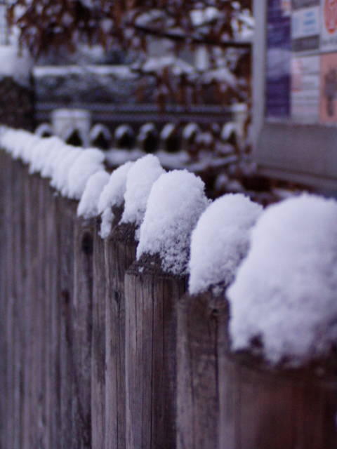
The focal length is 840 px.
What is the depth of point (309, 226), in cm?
116.4
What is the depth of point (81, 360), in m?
1.840
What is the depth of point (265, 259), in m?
1.169
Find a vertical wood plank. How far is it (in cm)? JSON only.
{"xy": [82, 334], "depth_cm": 183.7}
